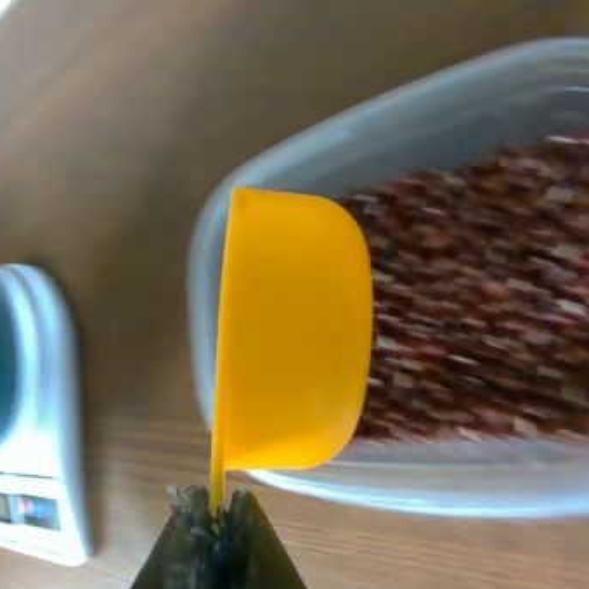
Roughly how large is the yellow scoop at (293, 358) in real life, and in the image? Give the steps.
True size: about 5.6 cm
Opposite edges: (288, 468), (301, 195)
Apparent size = sqrt((301 - 288)^2 + (468 - 195)^2) = 273 px
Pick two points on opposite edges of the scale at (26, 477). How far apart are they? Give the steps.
True size: about 21.8 cm
Opposite edges: (12, 265), (31, 555)
Apparent size = sqrt((31 - 12)^2 + (555 - 265)^2) = 291 px
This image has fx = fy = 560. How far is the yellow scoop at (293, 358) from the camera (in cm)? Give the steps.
Depth = focal length * true size / apparent size = 560 * 5.6 / 273 = 11.5 cm
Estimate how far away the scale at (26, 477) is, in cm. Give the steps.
Depth = focal length * true size / apparent size = 560 * 21.8 / 291 = 42.0 cm
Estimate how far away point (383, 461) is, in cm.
18.5
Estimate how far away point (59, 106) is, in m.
0.449
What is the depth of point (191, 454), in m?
0.324
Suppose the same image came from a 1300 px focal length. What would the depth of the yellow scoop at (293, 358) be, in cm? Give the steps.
Depth = focal length * true size / apparent size = 1300 * 5.6 / 273 = 26.7 cm
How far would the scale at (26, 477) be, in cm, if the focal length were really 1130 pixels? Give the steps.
Depth = focal length * true size / apparent size = 1130 * 21.8 / 291 = 84.7 cm
